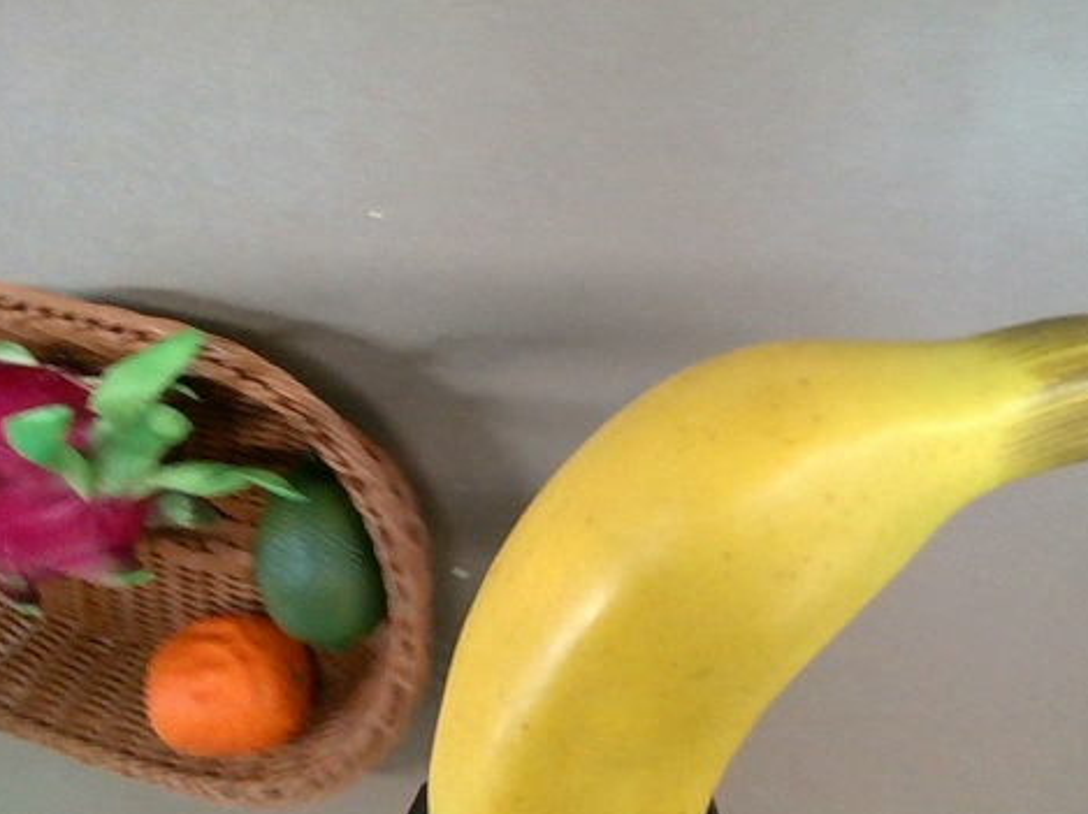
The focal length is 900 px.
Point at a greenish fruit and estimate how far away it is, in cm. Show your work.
Location: (321, 583)
Opposite edges: (293, 499), (342, 647)
Span in the image = sqrt((342 - 293)^2 + (647 - 499)^2) = 156 px
Physical span: about 7.1 cm
Distance from the camera = focal length * physical span / span in the image = 900 * 7.1 / 156 = 41.0 cm
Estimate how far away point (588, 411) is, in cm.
42.4
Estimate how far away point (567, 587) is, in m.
0.10
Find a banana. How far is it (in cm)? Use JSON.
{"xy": [752, 497], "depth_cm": 10.1}
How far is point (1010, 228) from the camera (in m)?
0.36
